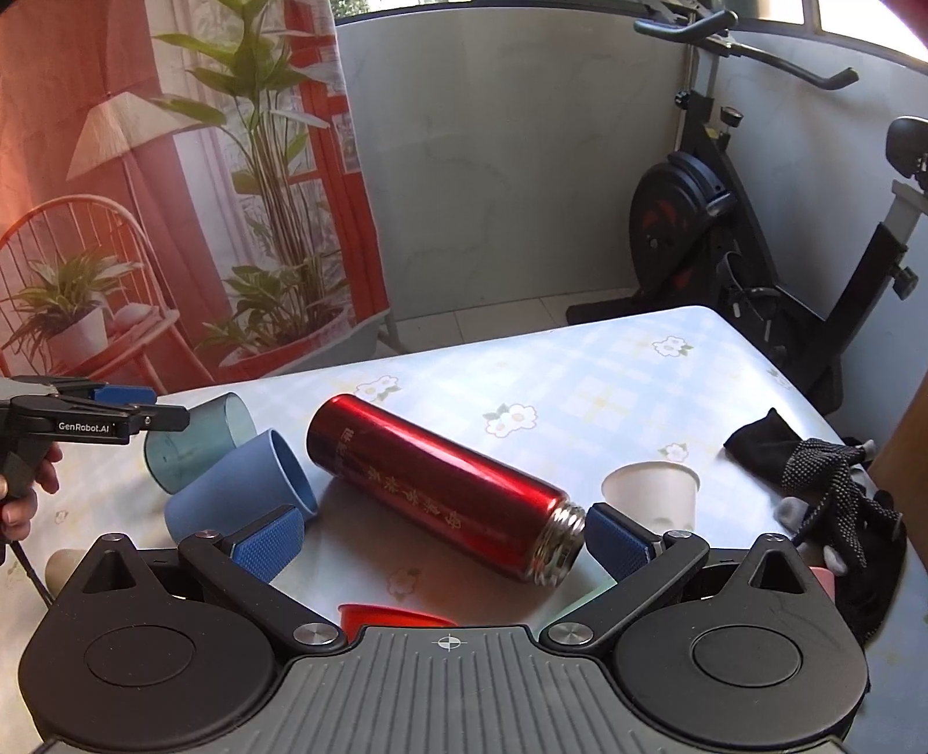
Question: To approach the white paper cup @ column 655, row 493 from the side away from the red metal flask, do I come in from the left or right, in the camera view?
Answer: Right.

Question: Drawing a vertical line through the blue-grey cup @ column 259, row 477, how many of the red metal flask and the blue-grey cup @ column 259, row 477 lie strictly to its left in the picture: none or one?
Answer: None.

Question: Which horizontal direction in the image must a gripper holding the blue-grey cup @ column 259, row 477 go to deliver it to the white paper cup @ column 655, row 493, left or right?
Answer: Right.

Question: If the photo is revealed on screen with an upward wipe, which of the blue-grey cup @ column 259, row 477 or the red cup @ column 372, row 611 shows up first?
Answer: The red cup.

